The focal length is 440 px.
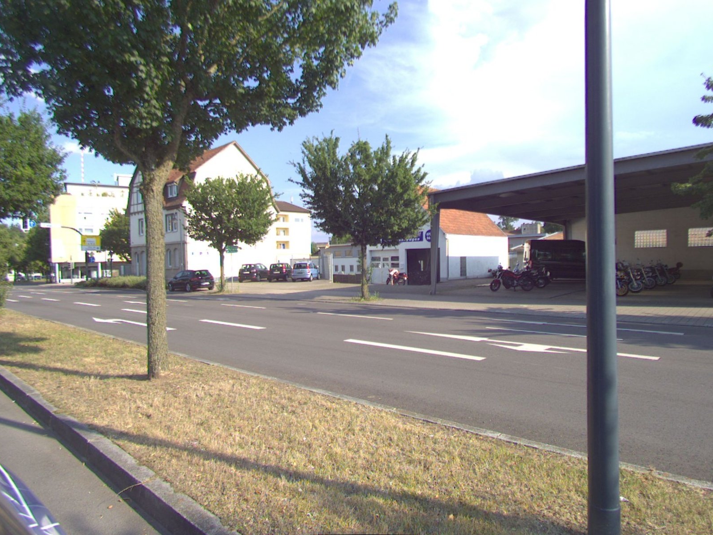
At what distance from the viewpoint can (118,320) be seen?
13.9 meters

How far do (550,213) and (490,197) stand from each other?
8371mm

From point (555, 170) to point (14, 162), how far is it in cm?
1754

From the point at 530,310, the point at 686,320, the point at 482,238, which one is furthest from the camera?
the point at 482,238

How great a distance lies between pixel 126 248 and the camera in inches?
1964

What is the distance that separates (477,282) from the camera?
30.9 meters

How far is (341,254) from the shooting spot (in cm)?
7518

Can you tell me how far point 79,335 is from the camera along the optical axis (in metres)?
9.52

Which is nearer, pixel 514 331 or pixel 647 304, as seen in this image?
pixel 514 331

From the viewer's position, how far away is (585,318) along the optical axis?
41.2 feet

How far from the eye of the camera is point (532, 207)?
25.9m

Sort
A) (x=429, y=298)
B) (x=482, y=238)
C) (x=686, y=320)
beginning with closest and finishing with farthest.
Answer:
(x=686, y=320) → (x=429, y=298) → (x=482, y=238)

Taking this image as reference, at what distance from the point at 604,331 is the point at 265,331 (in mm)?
7777

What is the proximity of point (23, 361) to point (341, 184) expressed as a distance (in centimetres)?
1429

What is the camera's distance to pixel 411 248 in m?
34.3

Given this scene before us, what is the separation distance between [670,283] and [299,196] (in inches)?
836

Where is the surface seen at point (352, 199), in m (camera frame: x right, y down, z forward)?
(-0.17, -2.98, 19.89)

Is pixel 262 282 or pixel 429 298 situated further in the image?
pixel 262 282

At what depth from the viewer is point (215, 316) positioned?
14.7m

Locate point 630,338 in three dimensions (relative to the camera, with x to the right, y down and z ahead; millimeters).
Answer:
(5584, 1403, 8941)

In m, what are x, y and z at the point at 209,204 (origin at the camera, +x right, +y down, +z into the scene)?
(-8.67, -3.61, 26.48)

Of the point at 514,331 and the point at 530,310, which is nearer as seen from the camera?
the point at 514,331

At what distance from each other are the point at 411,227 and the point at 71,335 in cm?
1309
